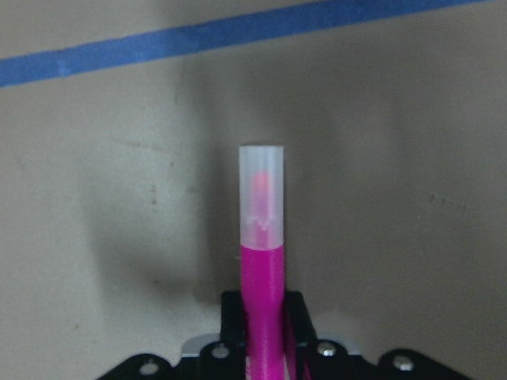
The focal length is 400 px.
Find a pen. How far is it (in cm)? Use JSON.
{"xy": [261, 168], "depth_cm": 14.4}
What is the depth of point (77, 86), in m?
0.15
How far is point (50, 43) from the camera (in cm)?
14.8
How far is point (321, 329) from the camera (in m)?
0.16
